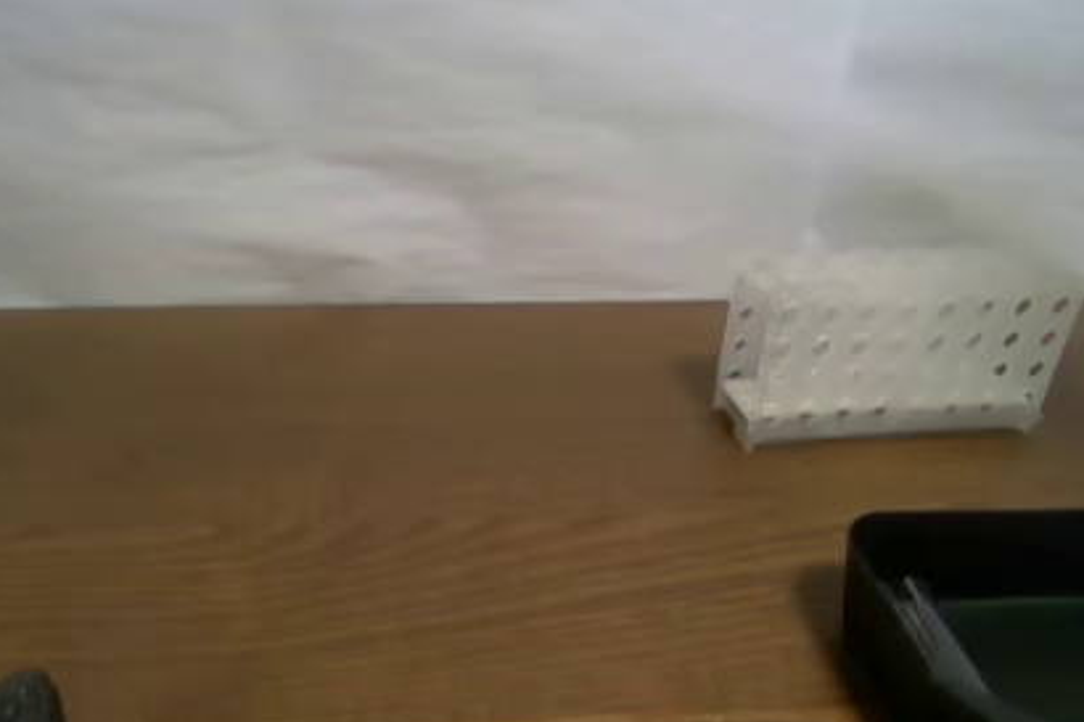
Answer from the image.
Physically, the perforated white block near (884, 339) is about 7.3 inches in length.
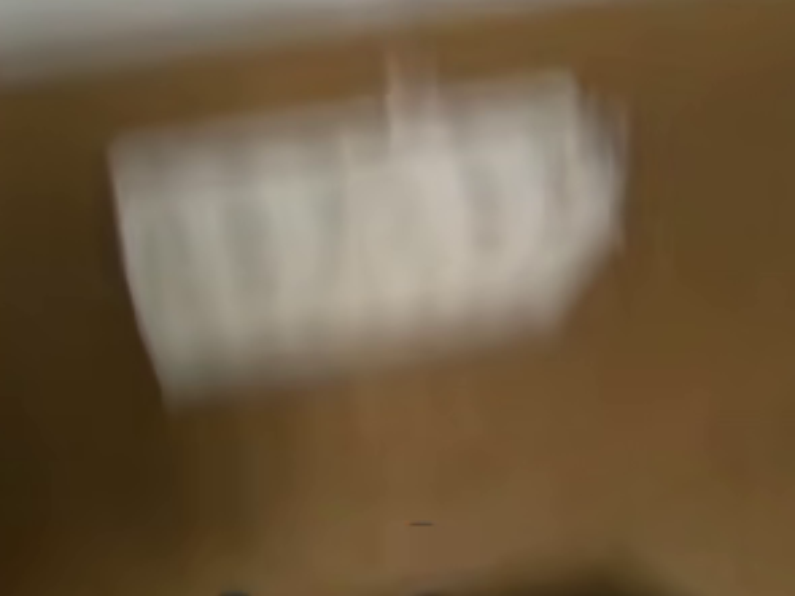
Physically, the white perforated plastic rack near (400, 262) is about 9.8 inches in length.
